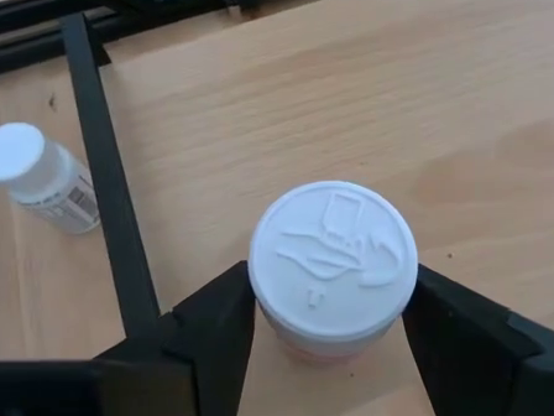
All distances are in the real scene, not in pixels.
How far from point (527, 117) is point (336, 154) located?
0.097 m

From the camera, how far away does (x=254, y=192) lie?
0.182 meters

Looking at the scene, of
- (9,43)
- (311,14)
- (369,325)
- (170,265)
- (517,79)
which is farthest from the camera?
(9,43)

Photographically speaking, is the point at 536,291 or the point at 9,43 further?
the point at 9,43

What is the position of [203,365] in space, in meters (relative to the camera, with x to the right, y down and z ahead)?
(-0.012, 0.025, 0.064)

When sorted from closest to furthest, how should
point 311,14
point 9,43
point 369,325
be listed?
point 369,325 → point 311,14 → point 9,43

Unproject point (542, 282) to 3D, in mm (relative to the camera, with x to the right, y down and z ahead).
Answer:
(110, 31, 160)

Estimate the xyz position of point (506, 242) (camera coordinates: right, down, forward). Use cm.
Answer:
(9.9, 1.5, 16.8)

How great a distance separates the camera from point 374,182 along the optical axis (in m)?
0.181

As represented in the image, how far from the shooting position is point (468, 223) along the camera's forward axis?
6.75 inches

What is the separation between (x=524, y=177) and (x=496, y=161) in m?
0.014

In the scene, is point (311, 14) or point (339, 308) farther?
point (311, 14)

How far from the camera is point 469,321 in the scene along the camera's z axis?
0.230 ft

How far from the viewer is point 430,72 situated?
20.3 cm

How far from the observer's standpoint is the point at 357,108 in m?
0.197

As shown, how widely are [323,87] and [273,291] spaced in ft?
0.463

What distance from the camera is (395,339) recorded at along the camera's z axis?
155mm

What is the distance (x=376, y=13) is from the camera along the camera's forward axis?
0.221 meters

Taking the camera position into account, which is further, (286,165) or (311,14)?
(311,14)

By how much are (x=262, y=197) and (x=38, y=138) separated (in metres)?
0.176

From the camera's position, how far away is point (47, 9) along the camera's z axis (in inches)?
16.45

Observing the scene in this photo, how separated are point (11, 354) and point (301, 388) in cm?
26.2

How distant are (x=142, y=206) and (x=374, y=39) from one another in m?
0.148
